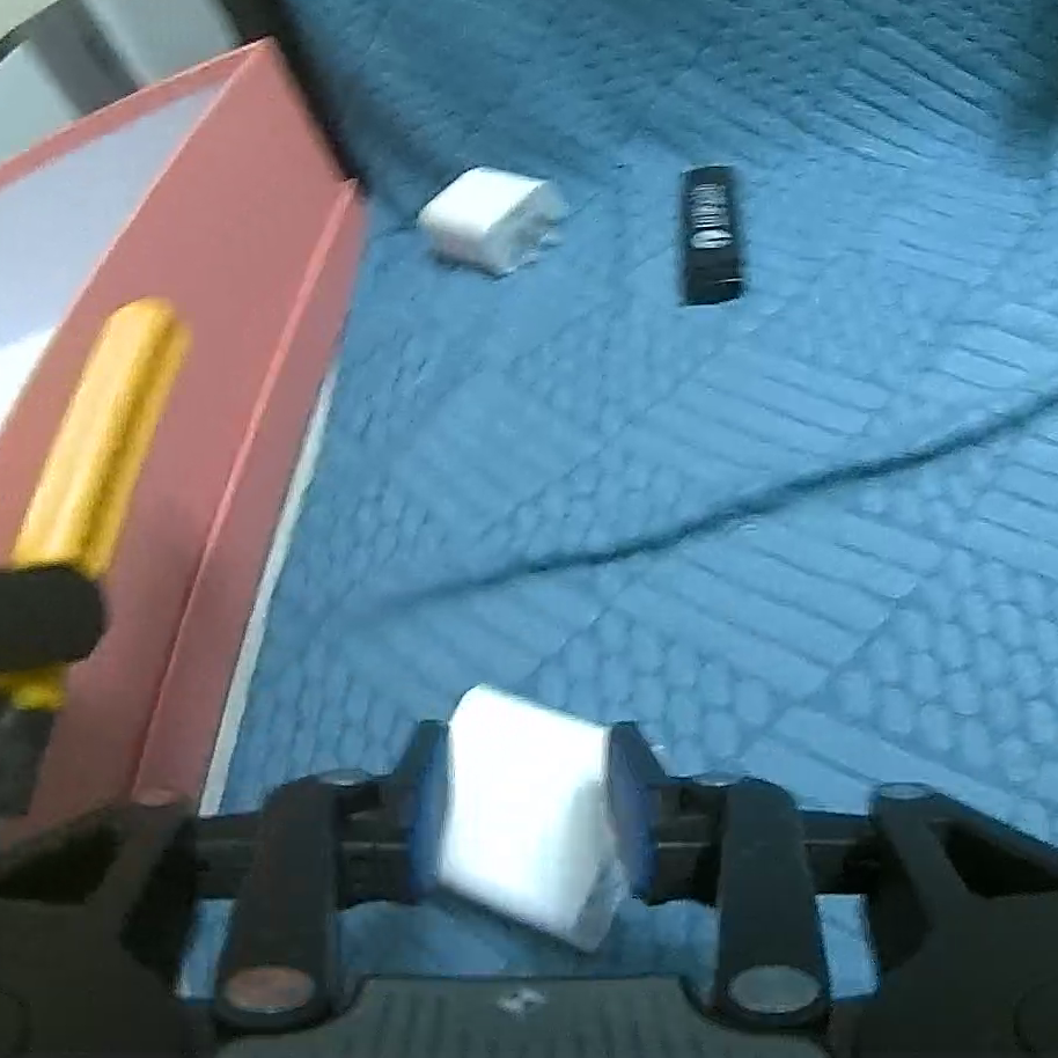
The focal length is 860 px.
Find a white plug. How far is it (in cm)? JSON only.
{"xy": [487, 220], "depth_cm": 34.2}
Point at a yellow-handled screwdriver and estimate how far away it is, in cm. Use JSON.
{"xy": [102, 445], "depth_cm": 16.2}
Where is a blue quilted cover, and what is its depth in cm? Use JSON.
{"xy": [957, 507], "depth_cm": 23.1}
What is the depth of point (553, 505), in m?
0.278
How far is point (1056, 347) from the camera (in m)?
0.249
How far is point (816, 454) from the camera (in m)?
0.256
